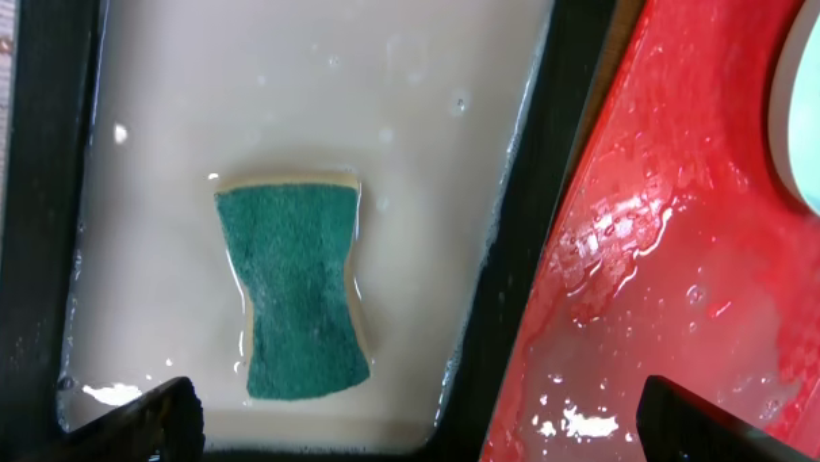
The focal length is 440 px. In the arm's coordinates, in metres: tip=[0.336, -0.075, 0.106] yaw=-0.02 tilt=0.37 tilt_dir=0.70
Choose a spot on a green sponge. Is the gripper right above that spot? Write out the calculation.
Green sponge: at (297, 293)
Spot straight below the gripper: (351, 267)
Error right in the image ≈ -0.024 m
Error up in the image ≈ -0.003 m
Image right, in the arm's axes = (cos(yaw), sin(yaw)) = (cos(-0.02), sin(-0.02)) = (1.000, -0.020)
Image up, in the arm's axes = (-sin(yaw), cos(yaw)) = (0.020, 1.000)
Move = error right × image right + error up × image up = -0.024 × (1.000, -0.020) + (-0.003) × (0.020, 1.000) = (-0.024, -0.003) m
Target = tip + move = (0.336, -0.075) + (-0.024, -0.003) = (0.312, -0.078) m
Length of the move = √((-0.024)² + (-0.003)²) = 0.024 m
Lined up (within 0.02 m)? 0.024 ≥ 0.02, so no
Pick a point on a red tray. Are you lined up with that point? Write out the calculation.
Red tray: at (663, 271)
Spot straight below the gripper: (351, 267)
Error right in the image ≈ 0.181 m
Error up in the image ≈ -0.015 m
Image right, in the arm's axes = (cos(yaw), sin(yaw)) = (cos(-0.02), sin(-0.02)) = (1.000, -0.020)
Image up, in the arm's axes = (-sin(yaw), cos(yaw)) = (0.020, 1.000)
Move = error right × image right + error up × image up = 0.181 × (1.000, -0.020) + (-0.015) × (0.020, 1.000) = (0.181, -0.019) m
Target = tip + move = (0.336, -0.075) + (0.181, -0.019) = (0.517, -0.094) m
Length of the move = √(0.181² + (-0.019)²) = 0.182 m
Lined up (within 0.02 m)? 0.182 ≥ 0.02, so no
